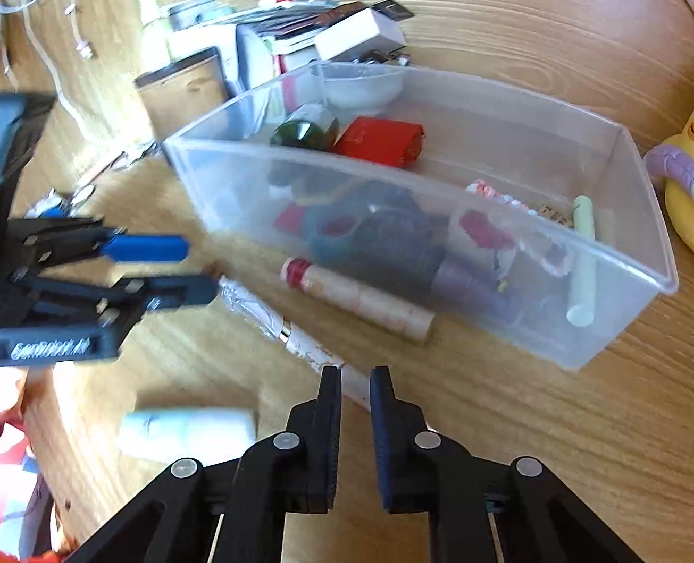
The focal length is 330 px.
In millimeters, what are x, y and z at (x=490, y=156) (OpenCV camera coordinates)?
(112, -100, 228)

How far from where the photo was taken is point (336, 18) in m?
0.250

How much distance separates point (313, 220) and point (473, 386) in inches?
4.23

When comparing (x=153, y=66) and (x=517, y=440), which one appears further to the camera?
(x=153, y=66)

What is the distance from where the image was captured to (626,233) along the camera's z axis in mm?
119

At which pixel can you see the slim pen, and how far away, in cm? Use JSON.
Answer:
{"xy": [299, 340], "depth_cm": 15.5}

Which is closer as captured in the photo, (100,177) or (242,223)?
(242,223)

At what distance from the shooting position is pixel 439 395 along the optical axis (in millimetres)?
132

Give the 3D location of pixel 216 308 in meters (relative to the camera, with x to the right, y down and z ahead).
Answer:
(-0.075, 0.015, 0.178)

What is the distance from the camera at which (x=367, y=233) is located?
143mm

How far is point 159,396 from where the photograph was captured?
14.4 centimetres

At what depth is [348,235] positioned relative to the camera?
5.99 inches

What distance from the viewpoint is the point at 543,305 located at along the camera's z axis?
4.44 inches

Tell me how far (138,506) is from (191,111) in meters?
0.309

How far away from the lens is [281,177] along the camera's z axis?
14.2 centimetres

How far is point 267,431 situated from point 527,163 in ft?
0.810

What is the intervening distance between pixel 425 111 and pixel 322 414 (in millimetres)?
233

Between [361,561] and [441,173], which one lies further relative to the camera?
[441,173]
